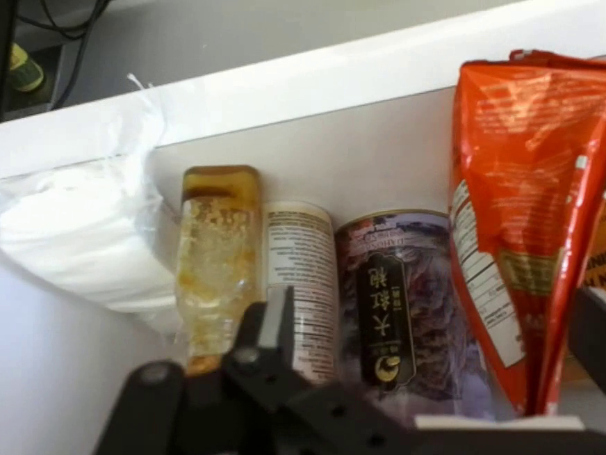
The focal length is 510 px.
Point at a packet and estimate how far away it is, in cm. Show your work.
Pixel: (544, 105)
Edge pixels: (451, 203), (591, 242)
Span in the image = sqrt((591 - 451)^2 + (242 - 203)^2) = 145 px
True span: about 5.8 cm
Distance from the camera = focal length * true span / span in the image = 510 * 5.8 / 145 = 20.4 cm
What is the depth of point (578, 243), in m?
0.19
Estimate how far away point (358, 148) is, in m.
0.27
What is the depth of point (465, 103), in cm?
21.3
